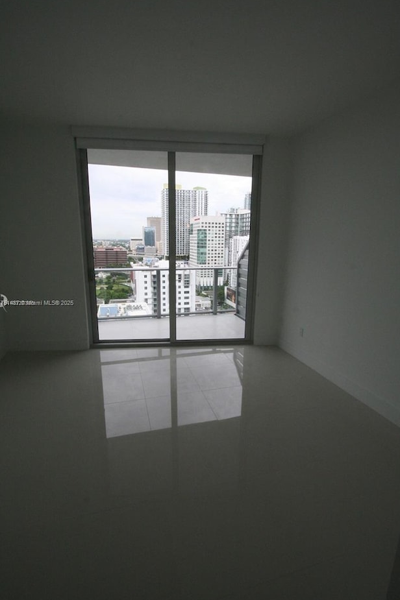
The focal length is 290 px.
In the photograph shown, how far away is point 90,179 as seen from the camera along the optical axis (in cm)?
353

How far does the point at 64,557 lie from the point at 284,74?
311cm

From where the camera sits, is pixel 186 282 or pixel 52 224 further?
pixel 186 282

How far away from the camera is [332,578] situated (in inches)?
46.5

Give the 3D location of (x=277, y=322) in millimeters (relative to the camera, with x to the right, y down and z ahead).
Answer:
(1085, 311, 4010)

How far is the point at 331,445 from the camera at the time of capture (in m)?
2.00

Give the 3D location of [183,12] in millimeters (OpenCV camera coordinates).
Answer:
(-86, -1495, 1504)

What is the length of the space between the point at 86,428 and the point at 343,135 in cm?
338

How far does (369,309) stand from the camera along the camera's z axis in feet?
8.15

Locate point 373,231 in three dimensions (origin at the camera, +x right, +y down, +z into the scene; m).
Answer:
(1.45, -0.58, 2.42)

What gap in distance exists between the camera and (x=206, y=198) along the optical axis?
372 cm

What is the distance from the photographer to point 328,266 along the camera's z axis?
117 inches

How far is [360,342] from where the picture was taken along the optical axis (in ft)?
8.49

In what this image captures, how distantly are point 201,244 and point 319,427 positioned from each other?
273 cm

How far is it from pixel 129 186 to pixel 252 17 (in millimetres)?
2389

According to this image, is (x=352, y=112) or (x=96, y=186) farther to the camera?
(x=96, y=186)

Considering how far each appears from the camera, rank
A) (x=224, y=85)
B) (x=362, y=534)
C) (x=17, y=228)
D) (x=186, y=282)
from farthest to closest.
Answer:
(x=186, y=282)
(x=17, y=228)
(x=224, y=85)
(x=362, y=534)

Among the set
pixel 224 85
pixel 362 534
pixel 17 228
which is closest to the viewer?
pixel 362 534

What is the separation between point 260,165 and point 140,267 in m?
2.19

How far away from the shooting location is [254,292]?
395 centimetres

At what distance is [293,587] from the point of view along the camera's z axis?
1.15m

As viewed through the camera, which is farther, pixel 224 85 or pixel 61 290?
pixel 61 290

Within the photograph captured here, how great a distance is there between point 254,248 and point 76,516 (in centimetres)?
331
